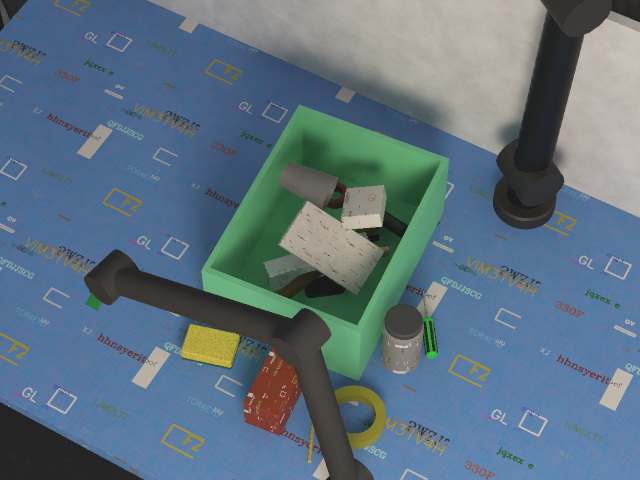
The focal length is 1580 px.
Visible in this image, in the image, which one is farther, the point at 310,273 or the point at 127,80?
the point at 127,80

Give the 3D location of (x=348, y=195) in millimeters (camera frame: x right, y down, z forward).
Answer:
(52, -80, 2853)

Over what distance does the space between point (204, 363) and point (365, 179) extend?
1.588 ft

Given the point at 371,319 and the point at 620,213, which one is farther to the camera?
the point at 620,213

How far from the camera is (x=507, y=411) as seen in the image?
2.764m

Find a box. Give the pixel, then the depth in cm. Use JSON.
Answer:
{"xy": [272, 395], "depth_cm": 269.7}

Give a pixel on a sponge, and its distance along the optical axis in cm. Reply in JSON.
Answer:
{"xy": [210, 346], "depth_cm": 280.2}

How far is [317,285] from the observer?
2.893m

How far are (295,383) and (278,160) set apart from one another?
43.1 centimetres

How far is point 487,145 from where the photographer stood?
306.6 centimetres

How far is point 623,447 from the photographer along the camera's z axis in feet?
8.943

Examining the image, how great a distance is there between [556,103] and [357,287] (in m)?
0.482

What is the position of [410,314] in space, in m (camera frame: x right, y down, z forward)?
(0.156, 0.128, 2.716)

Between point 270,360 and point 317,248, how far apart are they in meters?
0.227

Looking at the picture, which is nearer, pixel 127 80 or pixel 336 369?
pixel 336 369

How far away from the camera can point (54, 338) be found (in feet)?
9.327

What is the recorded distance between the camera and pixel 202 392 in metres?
2.783

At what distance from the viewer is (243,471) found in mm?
2699

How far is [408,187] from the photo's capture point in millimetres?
2963
